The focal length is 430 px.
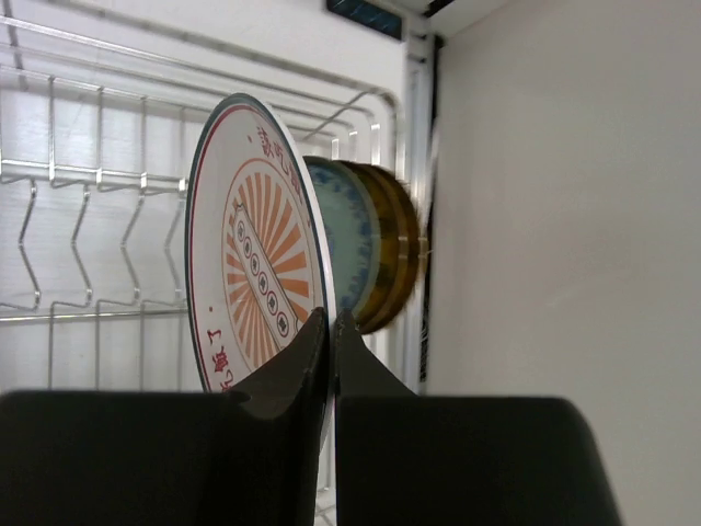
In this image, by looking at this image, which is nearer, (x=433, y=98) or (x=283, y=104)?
(x=283, y=104)

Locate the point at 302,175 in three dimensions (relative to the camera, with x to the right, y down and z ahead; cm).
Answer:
(-1.7, -3.3, 15.0)

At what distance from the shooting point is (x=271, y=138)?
0.580ft

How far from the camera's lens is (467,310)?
0.554 meters

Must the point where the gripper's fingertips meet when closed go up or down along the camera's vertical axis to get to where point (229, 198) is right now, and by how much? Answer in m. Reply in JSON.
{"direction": "up", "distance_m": 0.054}

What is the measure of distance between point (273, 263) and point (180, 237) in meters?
0.212

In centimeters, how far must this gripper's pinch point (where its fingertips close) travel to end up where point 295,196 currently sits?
5.1

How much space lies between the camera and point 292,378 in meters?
0.085

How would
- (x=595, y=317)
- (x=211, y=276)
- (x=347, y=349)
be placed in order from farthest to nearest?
(x=595, y=317) → (x=211, y=276) → (x=347, y=349)

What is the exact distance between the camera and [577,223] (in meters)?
0.433

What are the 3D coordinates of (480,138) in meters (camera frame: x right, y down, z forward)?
(0.164, -0.166, 0.542)

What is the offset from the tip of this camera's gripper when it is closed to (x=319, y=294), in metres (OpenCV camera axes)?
(-0.005, -0.008, 0.003)

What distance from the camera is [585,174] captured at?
1.406ft

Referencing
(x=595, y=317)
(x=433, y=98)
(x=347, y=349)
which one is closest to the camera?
(x=347, y=349)

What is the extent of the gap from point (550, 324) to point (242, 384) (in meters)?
0.439

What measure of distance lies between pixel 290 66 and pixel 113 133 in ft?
0.506

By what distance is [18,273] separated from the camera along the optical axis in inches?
12.32

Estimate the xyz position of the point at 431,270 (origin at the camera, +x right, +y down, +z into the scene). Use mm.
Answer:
(113, 1, 608)

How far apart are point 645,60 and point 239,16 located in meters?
0.375

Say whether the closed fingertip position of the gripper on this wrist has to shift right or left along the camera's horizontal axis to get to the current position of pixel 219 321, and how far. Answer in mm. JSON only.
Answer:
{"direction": "left", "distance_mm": 70}

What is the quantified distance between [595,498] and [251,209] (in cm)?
19.9

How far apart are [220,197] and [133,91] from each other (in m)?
0.191

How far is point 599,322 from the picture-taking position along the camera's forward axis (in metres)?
0.412

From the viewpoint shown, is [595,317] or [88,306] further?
[595,317]

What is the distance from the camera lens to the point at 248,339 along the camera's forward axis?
228 mm

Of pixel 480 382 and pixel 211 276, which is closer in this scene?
pixel 211 276

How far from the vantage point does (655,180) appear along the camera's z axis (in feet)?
1.233
